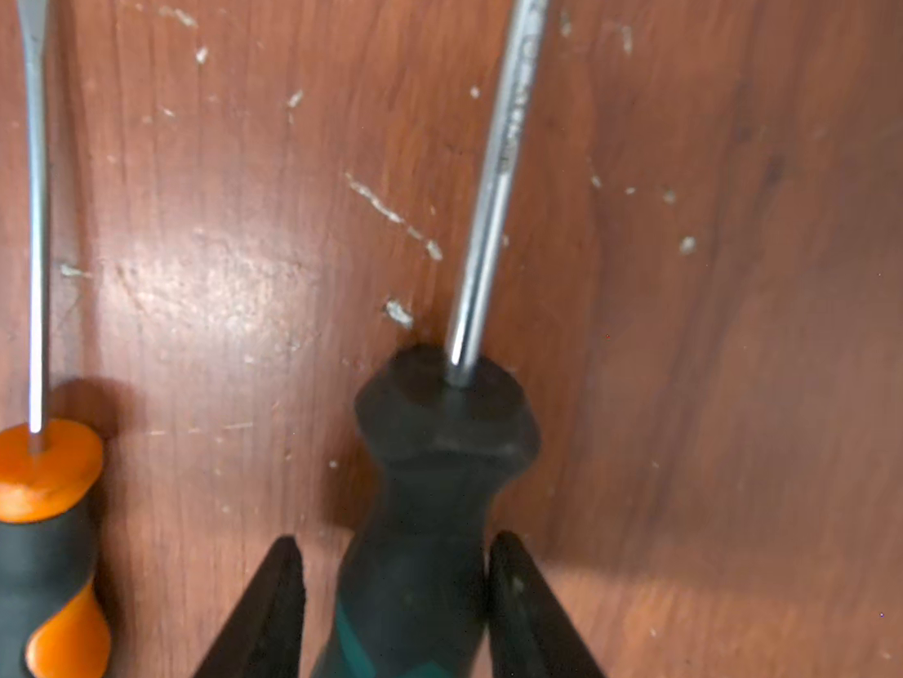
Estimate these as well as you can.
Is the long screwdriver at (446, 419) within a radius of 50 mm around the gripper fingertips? Yes
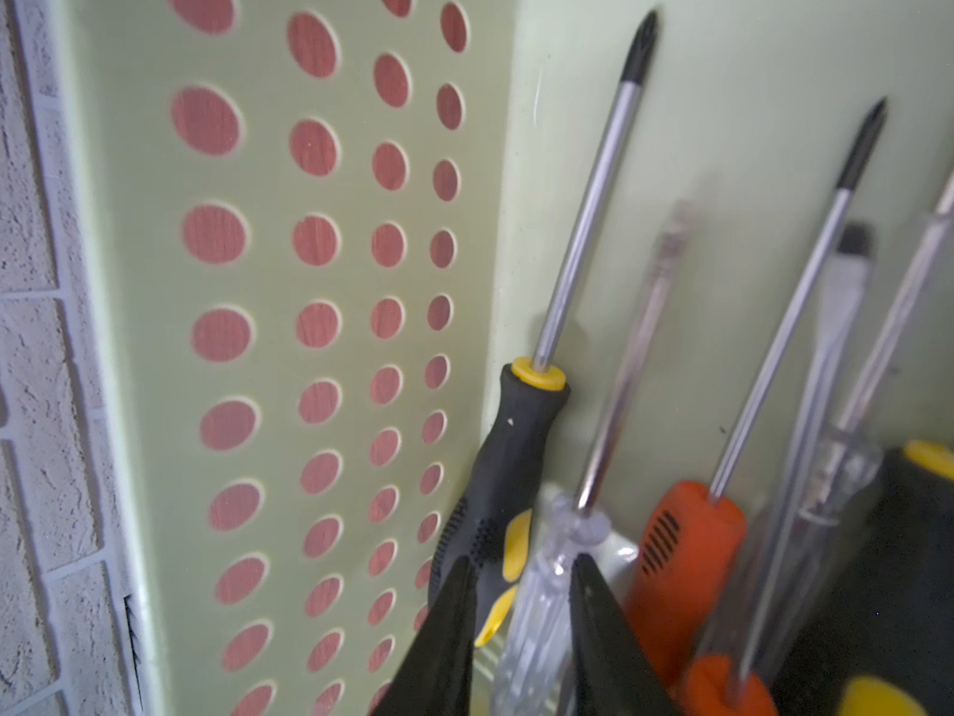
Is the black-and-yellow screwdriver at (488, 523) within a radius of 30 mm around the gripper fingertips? Yes
